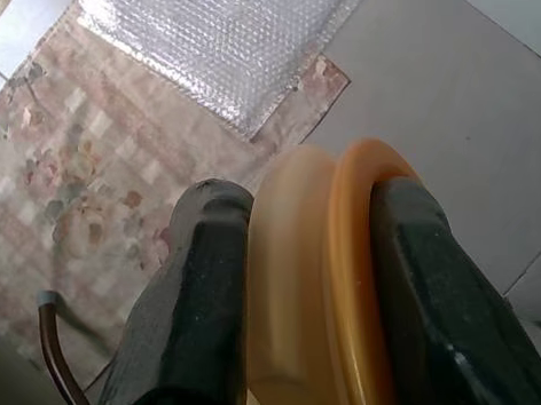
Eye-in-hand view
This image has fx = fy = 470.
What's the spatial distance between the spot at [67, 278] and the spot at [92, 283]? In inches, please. 1.6 in
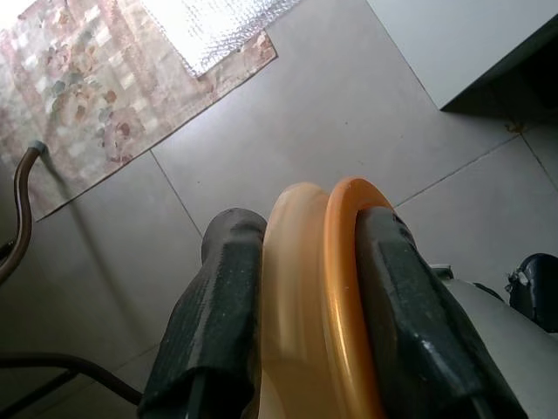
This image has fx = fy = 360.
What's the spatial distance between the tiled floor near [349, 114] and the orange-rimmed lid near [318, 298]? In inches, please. 24.1 in
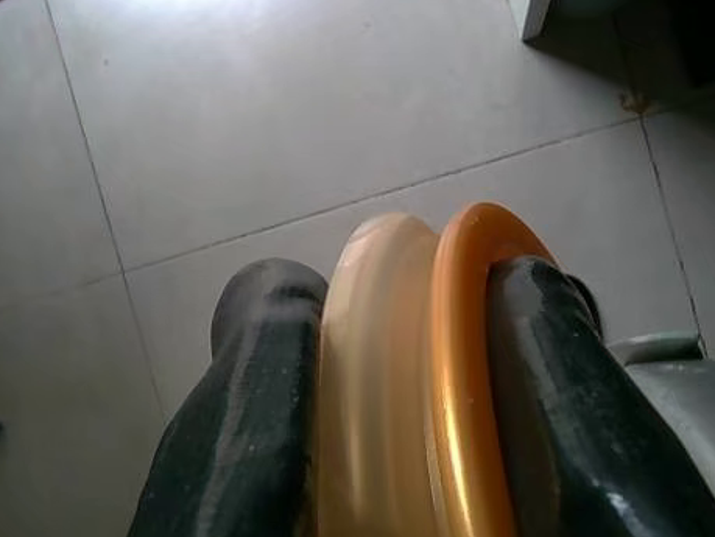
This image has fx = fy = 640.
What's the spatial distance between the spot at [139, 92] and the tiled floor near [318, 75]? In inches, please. 8.5 in
